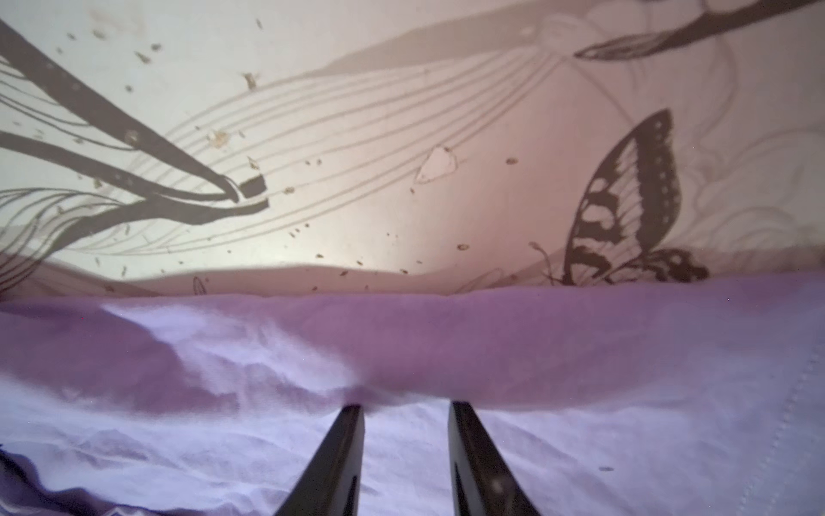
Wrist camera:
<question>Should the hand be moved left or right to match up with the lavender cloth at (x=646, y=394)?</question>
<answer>Right.</answer>
